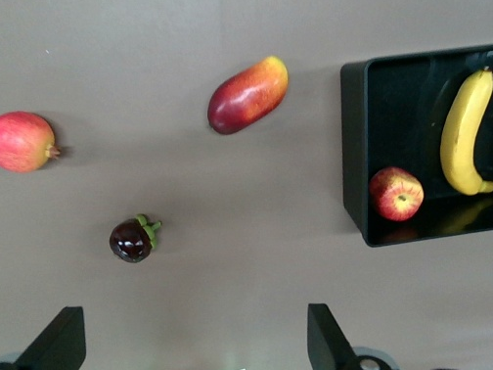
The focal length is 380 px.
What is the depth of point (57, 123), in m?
0.511
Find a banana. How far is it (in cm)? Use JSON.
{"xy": [467, 133], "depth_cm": 52.7}
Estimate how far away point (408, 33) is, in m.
0.512
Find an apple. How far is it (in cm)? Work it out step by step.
Pixel: (396, 193)
Edges: (375, 174), (415, 213)
Size in pixels = sqrt((415 - 375)**2 + (213 - 174)**2) = 56 px
Physical size ~ 7.4 cm
Depth = focal length * physical size / size in pixels = 380 * 7.4 / 56 = 50.2 cm
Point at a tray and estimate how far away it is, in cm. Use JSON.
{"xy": [355, 158], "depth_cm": 49.7}
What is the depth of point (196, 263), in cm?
59.1
